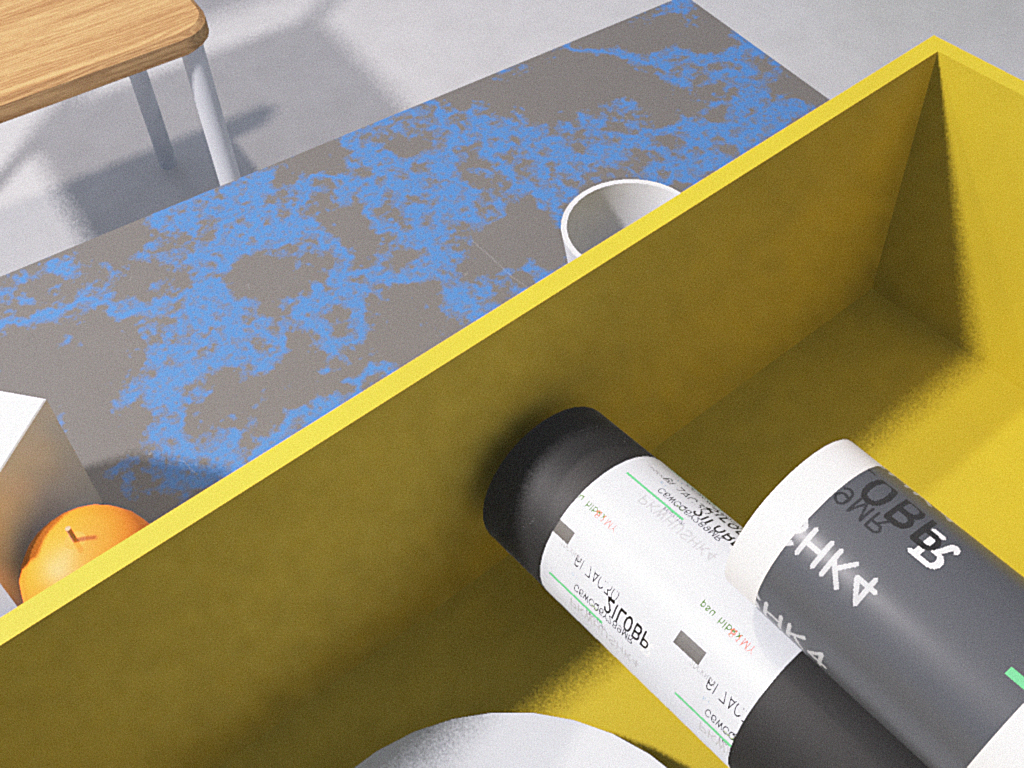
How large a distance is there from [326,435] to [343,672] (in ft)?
0.54

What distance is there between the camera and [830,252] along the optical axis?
0.64 meters

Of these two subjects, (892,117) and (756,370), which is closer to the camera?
(892,117)

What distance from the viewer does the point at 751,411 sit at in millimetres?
649

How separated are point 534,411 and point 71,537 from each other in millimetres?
221

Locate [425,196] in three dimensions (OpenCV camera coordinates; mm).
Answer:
(-58, -125, 781)

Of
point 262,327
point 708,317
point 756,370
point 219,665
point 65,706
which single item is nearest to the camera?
point 65,706

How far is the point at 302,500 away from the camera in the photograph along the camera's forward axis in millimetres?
451

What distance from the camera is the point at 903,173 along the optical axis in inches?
25.08

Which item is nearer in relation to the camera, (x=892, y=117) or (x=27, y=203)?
(x=892, y=117)

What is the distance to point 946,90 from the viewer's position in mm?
586

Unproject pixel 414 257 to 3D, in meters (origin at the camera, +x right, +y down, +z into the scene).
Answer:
(-0.062, -0.081, 0.744)

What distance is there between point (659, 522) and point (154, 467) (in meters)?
0.31

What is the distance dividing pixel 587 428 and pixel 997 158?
10.15 inches

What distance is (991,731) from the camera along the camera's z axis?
0.35 meters

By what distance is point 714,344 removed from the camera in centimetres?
60.9

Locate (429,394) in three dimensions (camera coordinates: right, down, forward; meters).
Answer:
(-0.033, 0.004, 0.465)

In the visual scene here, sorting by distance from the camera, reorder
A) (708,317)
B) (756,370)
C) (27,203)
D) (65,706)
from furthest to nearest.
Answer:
(27,203)
(756,370)
(708,317)
(65,706)

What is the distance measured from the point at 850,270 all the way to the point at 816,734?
1.080 ft

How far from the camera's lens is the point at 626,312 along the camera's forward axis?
529 mm

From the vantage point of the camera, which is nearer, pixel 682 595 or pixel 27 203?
pixel 682 595

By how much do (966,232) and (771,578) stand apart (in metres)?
0.31

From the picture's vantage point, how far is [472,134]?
0.82 meters
